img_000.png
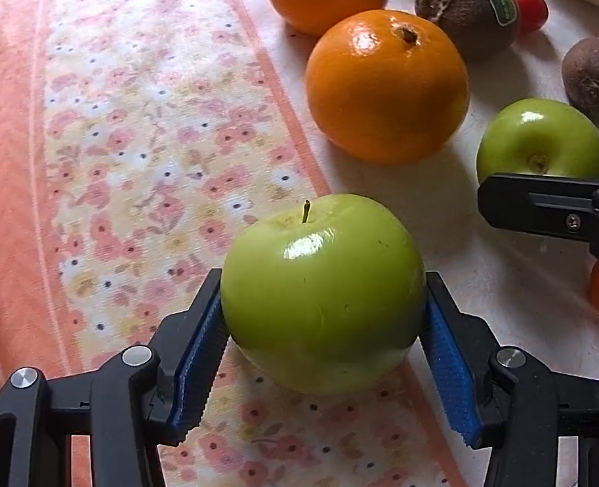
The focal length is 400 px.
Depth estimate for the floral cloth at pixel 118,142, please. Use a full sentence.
The picture puts the floral cloth at pixel 118,142 at a depth of 0.149 m.
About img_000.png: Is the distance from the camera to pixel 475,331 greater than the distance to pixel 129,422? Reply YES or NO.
YES.
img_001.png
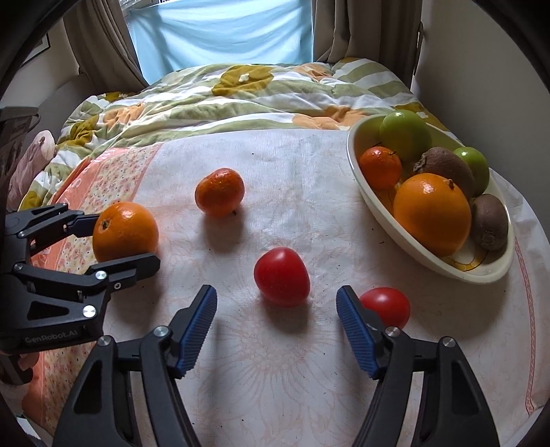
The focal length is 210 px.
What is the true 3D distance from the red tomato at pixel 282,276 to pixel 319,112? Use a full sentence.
The direct distance between the red tomato at pixel 282,276 and pixel 319,112 works out to 0.616 m.
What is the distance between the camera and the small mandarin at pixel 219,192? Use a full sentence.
The distance between the lens and the small mandarin at pixel 219,192 is 0.140 m.
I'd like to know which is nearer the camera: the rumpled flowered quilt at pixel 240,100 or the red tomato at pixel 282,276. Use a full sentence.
Of the two, the rumpled flowered quilt at pixel 240,100 and the red tomato at pixel 282,276, the one nearest the camera is the red tomato.
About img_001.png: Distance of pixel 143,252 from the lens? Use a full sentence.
The estimated depth of pixel 143,252 from the camera is 0.124 m.
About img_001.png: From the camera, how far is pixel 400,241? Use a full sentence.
Seen from the camera, pixel 400,241 lies at a depth of 0.118 m.
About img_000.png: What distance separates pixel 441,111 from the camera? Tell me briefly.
The camera is separated from pixel 441,111 by 0.122 m.
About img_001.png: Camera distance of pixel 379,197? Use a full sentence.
Relative to the camera, pixel 379,197 sits at a depth of 0.158 m.
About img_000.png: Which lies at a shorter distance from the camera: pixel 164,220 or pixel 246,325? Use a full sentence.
Between pixel 164,220 and pixel 246,325, the one more in the foreground is pixel 246,325.
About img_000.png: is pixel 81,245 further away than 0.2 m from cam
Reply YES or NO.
NO.
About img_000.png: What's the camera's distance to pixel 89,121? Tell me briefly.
The picture puts pixel 89,121 at a depth of 0.150 m.
